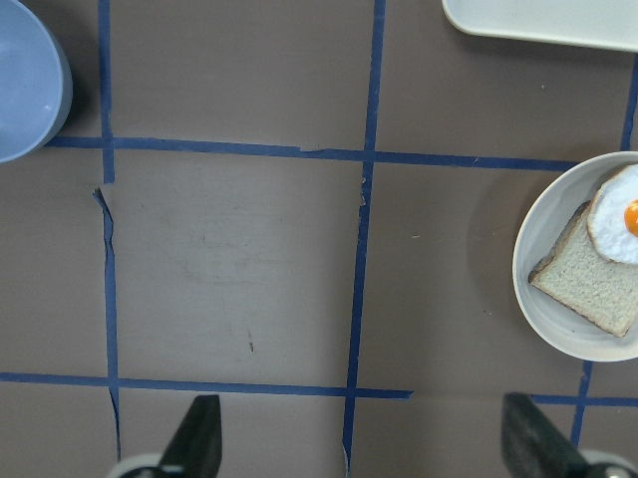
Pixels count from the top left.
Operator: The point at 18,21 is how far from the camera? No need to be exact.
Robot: 15 inches
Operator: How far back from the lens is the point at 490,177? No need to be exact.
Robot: 17 inches
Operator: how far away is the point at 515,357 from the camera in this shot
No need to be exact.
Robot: 19 inches
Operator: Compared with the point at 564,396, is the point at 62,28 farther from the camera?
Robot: no
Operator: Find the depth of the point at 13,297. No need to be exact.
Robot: 18 inches
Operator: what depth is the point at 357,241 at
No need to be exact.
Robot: 18 inches
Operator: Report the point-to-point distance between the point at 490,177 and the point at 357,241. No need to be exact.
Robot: 5 inches
